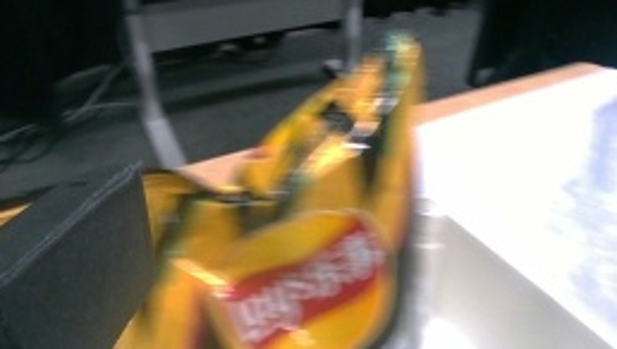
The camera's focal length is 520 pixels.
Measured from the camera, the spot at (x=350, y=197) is 16.2 cm away.
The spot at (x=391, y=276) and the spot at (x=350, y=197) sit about 3.4 cm from each other.
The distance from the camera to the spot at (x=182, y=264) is 15.2 cm.
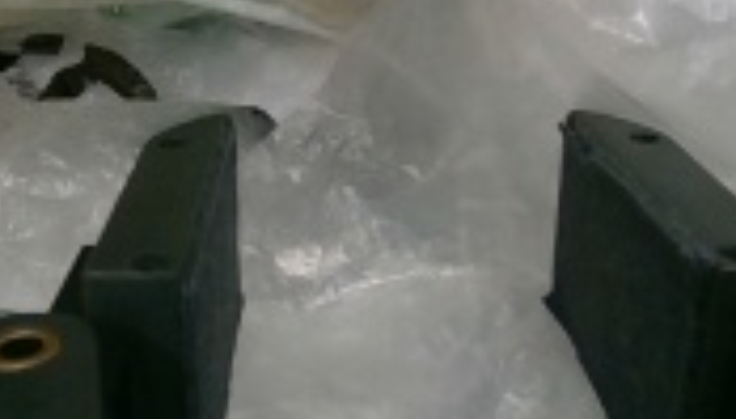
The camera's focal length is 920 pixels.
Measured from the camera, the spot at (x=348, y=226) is 12.4 cm away.
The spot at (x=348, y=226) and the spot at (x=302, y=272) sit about 0.9 cm from each other.
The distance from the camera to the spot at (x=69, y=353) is 6.5 cm.
